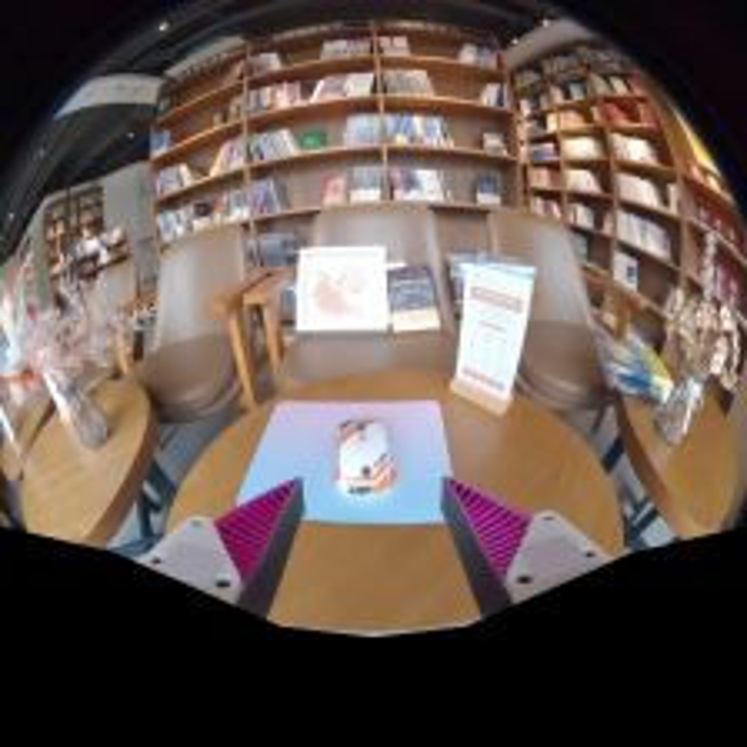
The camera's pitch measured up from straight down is 55°.
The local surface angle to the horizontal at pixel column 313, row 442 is 1°.
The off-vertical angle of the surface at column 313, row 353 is 89°.
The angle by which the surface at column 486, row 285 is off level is 90°.
